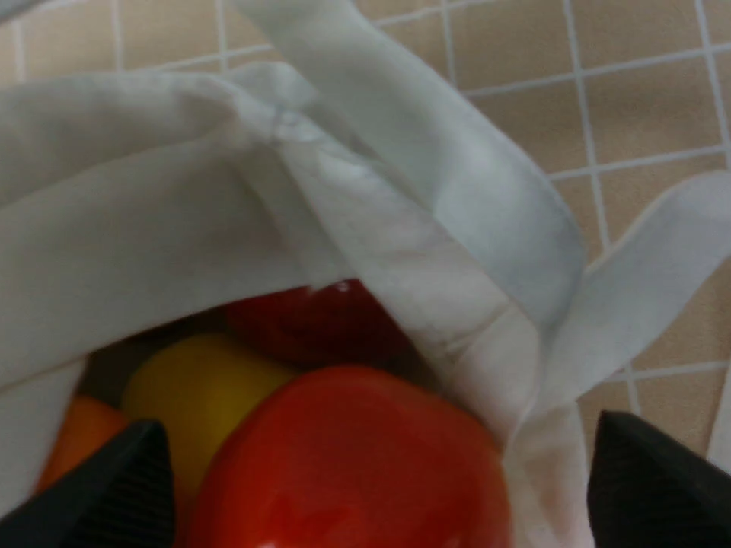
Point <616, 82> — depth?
28.5 centimeters
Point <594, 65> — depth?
28.6 centimeters
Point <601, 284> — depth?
27.8 centimeters
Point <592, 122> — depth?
28.4 centimeters
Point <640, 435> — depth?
11.1 centimeters
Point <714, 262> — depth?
27.9 centimeters
